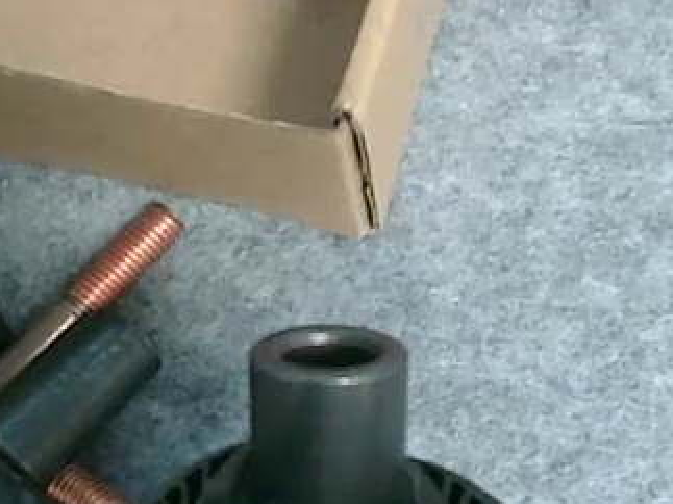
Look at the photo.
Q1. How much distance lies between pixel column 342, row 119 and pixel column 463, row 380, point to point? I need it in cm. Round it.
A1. about 6 cm

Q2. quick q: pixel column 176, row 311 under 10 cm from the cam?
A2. nope

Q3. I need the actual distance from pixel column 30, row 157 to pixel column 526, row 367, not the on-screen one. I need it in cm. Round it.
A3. about 12 cm

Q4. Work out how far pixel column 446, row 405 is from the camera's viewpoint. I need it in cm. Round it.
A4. about 19 cm

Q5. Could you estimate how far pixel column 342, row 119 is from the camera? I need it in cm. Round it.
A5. about 15 cm

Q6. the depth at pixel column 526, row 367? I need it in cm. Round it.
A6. about 19 cm

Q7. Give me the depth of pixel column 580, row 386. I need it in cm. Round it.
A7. about 19 cm

